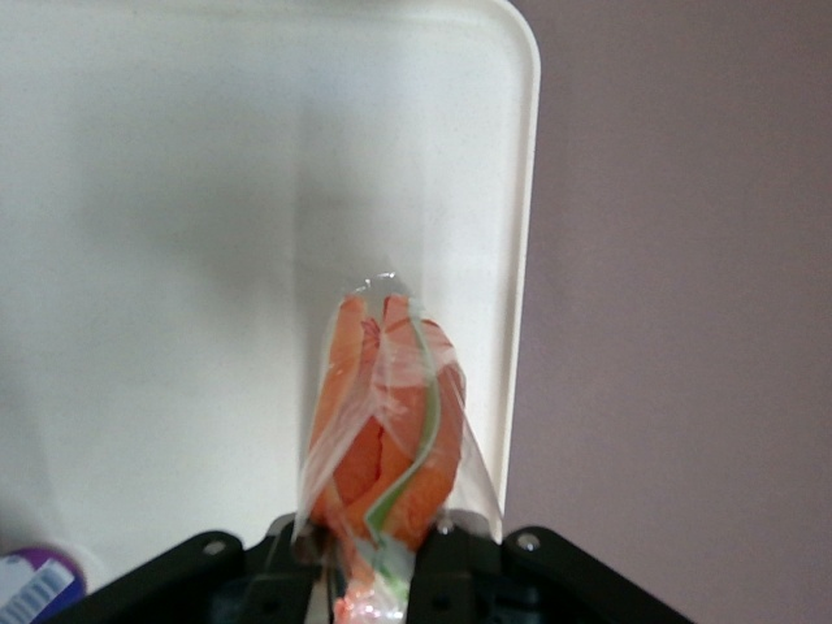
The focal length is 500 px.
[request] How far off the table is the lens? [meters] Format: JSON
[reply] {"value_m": 0.239}
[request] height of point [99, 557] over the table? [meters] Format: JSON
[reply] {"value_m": 0.000}
